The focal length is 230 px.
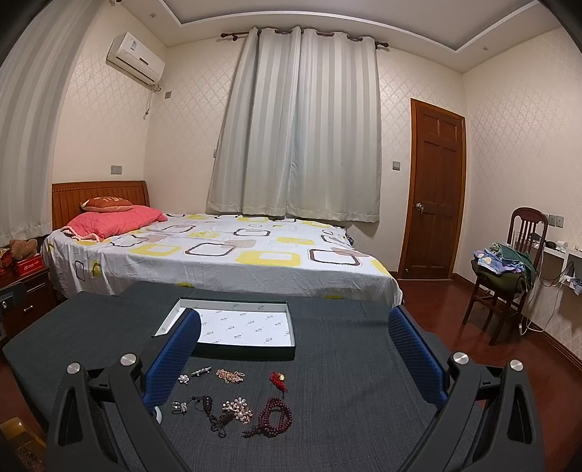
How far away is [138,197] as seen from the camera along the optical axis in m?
2.081

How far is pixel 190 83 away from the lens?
201.7 centimetres

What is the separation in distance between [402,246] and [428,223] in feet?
1.346

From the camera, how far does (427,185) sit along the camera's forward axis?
2161mm

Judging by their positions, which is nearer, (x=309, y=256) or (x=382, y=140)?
(x=309, y=256)

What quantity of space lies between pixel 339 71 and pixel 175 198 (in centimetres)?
218.9

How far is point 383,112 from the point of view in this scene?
2036mm

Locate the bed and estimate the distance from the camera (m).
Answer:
(216,253), 0.980 m

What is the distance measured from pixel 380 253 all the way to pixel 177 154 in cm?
242.1

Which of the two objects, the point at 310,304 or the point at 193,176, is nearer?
the point at 310,304

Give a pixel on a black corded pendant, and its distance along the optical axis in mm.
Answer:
(208,403), 293 mm

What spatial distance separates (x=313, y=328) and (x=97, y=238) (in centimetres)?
131.6

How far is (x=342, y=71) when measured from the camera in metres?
1.905

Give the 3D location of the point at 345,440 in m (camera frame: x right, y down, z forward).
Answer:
(0.083, 0.311, 0.242)

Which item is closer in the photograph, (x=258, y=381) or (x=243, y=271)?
(x=258, y=381)

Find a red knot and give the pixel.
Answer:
(277, 381)

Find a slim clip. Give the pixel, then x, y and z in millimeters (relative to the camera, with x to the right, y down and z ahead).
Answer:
(200,371), at (-177, 261, 367)

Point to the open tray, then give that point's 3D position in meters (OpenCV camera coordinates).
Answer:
[232, 349], at (-0.124, 0.234, 0.429)

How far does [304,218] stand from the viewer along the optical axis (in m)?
2.211

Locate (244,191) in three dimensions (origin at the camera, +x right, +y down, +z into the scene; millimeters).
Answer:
(-440, -425, 2136)

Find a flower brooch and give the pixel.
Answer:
(183, 379)

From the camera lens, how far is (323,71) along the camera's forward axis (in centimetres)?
191.4

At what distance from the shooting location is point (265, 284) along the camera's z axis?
0.824 meters
